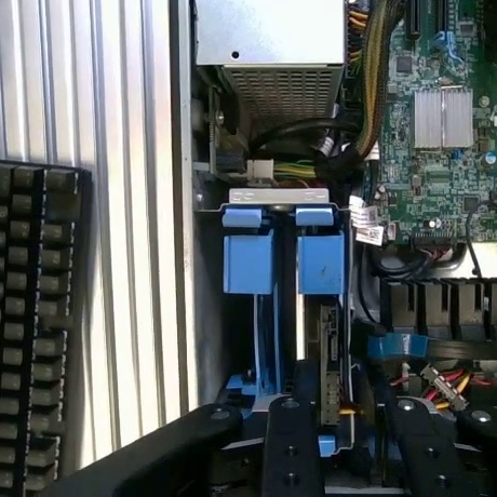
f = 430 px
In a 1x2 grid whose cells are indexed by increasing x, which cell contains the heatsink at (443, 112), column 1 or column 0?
Column 1.
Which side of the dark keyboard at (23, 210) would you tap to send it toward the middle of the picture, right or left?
Left.
